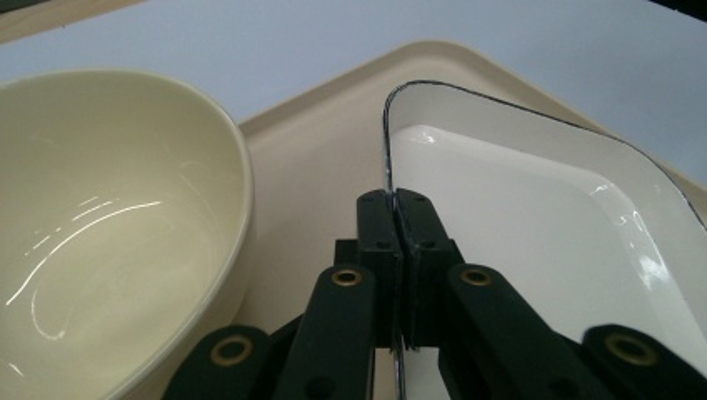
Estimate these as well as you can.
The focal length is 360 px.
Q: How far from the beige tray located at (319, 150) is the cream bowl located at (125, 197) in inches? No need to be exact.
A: 4 inches
